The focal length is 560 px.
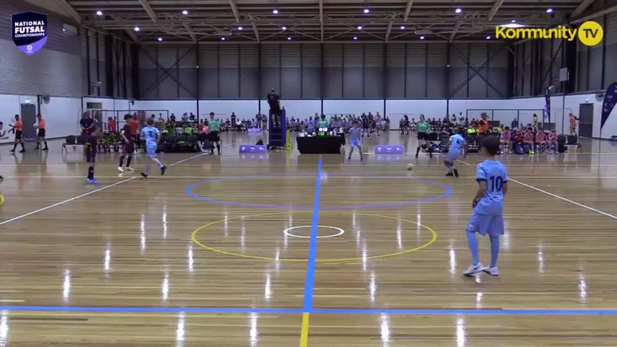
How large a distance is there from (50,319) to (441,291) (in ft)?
13.5

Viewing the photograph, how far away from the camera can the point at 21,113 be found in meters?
33.8

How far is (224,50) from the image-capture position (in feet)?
176

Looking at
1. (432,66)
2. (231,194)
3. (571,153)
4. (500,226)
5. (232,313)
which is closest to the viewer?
(232,313)

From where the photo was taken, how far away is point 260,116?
5150 centimetres

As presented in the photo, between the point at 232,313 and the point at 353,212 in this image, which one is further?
the point at 353,212

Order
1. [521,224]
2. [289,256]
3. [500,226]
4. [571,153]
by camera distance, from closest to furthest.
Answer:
[500,226]
[289,256]
[521,224]
[571,153]

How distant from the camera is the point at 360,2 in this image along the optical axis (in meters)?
38.6

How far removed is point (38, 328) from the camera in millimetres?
5207

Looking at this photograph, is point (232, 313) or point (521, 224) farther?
point (521, 224)

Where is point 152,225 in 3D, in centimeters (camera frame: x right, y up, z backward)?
(-280, -94, -1003)

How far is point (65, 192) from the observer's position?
14.0 metres

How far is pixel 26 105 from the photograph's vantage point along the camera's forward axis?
3425 centimetres

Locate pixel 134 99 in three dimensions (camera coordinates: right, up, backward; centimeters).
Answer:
(-1667, 714, -5375)

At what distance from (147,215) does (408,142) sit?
25881 mm

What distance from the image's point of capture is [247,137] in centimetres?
4306

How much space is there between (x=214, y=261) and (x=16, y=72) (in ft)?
102

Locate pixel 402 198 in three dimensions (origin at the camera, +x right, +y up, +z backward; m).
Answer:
(2.21, -0.58, -13.20)

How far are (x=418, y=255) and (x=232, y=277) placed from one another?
8.92 ft

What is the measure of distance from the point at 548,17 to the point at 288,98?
23975 mm

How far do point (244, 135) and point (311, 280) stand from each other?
130 feet

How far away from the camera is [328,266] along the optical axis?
7.36 meters

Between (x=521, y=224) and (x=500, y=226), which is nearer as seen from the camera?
(x=500, y=226)
